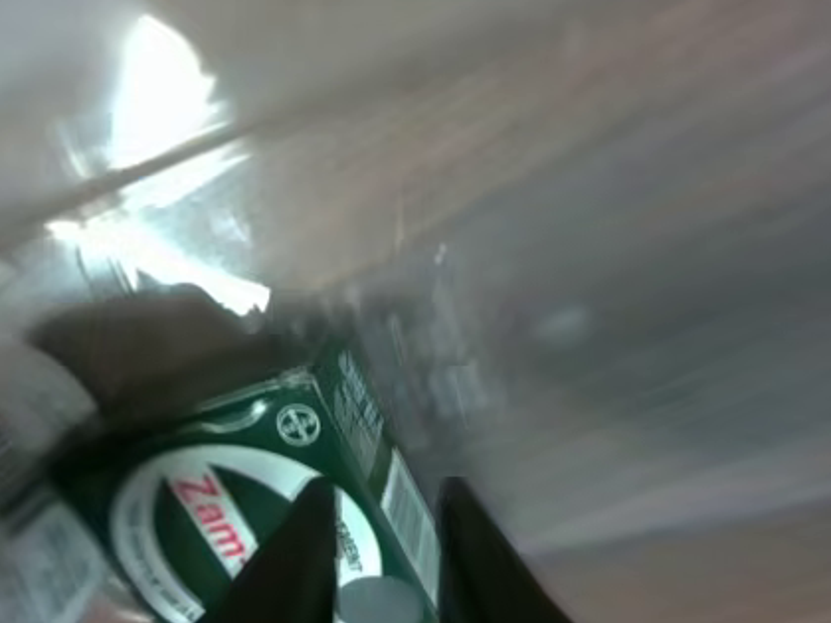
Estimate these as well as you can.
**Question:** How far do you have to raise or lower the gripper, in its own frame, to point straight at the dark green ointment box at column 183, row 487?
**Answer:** Down 20 mm

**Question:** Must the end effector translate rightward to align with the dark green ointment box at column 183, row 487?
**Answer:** No

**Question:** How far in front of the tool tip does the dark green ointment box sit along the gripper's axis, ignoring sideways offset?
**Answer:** 25 mm

